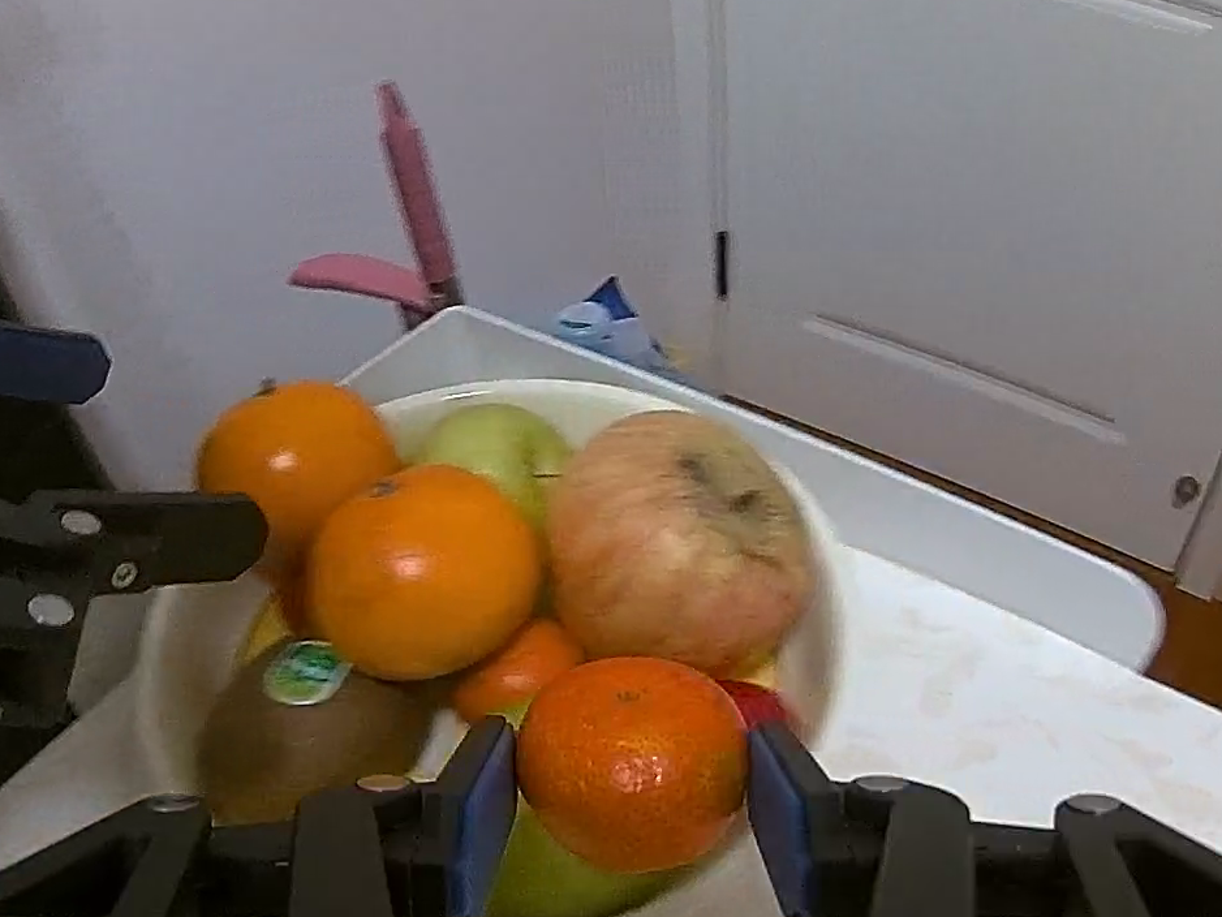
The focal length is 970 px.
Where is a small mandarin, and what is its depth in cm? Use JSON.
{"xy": [632, 760], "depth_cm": 12.9}
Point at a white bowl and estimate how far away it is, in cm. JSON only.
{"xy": [824, 545], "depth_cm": 27.1}
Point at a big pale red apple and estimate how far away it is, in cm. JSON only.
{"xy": [678, 538], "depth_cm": 22.8}
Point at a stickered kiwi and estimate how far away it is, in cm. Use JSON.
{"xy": [306, 727], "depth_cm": 22.4}
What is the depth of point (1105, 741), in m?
0.250
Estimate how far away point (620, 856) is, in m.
0.130
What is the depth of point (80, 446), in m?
0.520
